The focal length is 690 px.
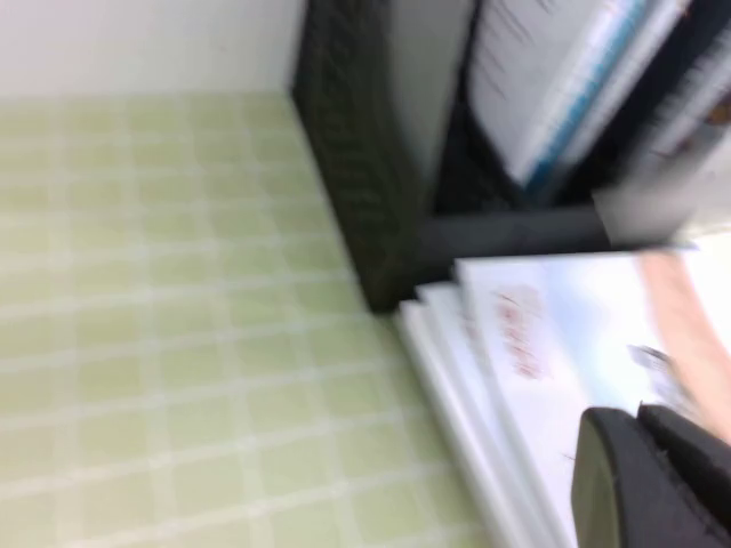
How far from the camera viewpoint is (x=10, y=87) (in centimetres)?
56.3

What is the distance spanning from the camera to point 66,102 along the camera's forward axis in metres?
0.584

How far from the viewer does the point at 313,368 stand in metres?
0.469

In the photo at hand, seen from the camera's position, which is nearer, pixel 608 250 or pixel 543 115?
pixel 543 115

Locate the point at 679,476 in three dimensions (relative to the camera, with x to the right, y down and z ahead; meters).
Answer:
(0.040, 0.026, 0.091)

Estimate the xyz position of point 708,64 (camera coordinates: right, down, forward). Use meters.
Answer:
(0.213, -0.135, 0.439)

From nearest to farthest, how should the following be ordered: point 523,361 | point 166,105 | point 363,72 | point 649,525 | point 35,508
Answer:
point 649,525 → point 35,508 → point 523,361 → point 363,72 → point 166,105

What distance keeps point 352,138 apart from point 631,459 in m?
0.456

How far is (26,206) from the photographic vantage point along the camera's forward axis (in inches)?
19.98

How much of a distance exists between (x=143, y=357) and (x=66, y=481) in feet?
0.290

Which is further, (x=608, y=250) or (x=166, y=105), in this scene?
(x=166, y=105)

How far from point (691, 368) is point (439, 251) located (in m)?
0.171

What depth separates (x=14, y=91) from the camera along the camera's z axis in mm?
568

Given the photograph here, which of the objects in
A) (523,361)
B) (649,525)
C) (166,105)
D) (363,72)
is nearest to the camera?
(649,525)

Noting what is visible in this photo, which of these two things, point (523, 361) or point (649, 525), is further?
point (523, 361)

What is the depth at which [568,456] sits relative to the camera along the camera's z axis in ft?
1.308

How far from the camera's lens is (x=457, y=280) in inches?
19.08

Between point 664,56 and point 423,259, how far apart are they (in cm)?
20.5

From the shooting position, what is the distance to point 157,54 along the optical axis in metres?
0.584

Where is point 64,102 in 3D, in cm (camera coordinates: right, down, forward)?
(-25.2, -14.8, 58.4)

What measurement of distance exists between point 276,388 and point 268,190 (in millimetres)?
187

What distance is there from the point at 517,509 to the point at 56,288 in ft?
1.066

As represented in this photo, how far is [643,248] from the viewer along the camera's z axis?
21.96 inches
